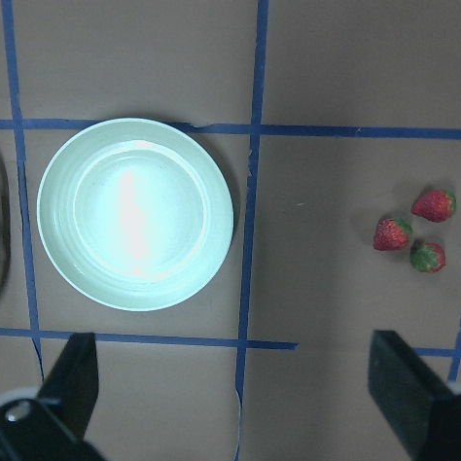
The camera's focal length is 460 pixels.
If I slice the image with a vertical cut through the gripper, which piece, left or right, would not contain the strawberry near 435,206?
left
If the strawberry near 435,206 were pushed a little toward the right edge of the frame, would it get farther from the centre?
yes
